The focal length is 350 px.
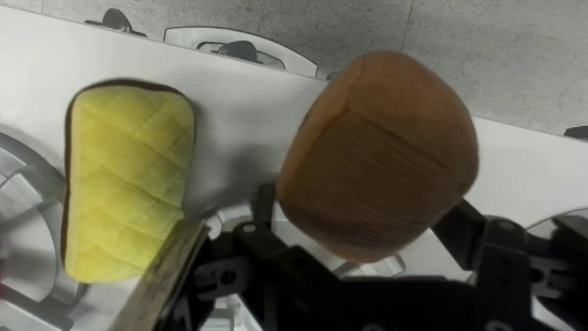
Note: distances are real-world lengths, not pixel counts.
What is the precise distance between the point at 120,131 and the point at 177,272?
6.1 cm

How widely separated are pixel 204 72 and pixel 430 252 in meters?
0.155

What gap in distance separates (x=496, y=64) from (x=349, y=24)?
267 millimetres

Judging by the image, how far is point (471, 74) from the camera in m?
0.606

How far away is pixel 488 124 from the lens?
0.176m

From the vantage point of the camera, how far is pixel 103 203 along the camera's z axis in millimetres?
132

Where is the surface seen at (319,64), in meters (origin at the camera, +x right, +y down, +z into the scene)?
(0.045, -0.177, 0.606)

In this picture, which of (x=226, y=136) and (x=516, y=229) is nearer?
(x=516, y=229)

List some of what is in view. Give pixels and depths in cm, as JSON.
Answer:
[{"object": "white counter", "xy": [246, 104], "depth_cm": 17.5}]

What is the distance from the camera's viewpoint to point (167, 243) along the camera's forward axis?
0.359ft

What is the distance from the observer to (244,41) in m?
0.230

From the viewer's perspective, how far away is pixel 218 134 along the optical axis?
6.98 inches

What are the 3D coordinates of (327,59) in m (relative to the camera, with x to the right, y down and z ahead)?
(0.058, -0.186, 0.605)

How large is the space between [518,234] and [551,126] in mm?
650

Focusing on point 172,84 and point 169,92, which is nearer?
point 169,92

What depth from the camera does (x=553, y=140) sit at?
0.177 m

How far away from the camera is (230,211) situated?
6.42 inches

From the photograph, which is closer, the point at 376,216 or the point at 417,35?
the point at 376,216
